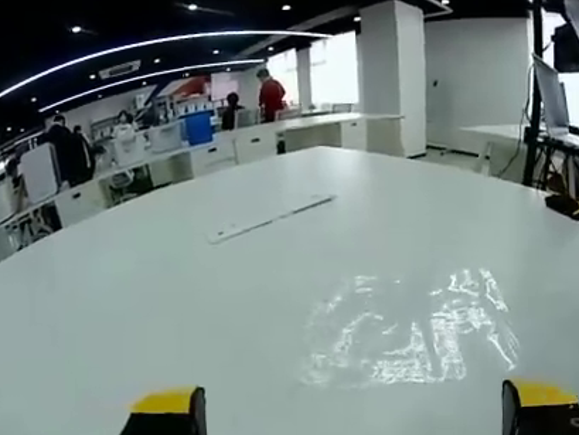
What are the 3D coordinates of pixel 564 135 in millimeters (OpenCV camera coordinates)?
(867, -310, 645)

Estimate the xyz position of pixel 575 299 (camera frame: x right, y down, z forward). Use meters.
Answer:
(0.357, 0.097, 0.238)

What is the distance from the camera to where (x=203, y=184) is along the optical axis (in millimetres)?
975

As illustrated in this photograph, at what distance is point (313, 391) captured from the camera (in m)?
0.226

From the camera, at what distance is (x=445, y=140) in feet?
14.880

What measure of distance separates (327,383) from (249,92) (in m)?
6.920

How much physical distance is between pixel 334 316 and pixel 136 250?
452 mm

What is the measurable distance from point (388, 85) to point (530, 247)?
4350mm

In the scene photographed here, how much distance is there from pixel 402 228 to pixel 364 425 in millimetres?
364

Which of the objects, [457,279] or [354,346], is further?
[457,279]

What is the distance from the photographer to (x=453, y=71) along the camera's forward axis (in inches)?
158.17

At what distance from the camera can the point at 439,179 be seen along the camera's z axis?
743 mm

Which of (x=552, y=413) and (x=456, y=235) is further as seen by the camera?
(x=456, y=235)

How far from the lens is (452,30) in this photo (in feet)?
12.373

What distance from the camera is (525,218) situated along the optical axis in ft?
1.509

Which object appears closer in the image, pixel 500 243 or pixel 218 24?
pixel 500 243

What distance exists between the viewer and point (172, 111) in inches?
215.63

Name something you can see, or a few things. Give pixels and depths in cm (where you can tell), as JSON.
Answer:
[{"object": "clear plastic zip bag", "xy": [411, 329]}, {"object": "white worktop", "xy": [145, 319], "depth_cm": 35.3}]
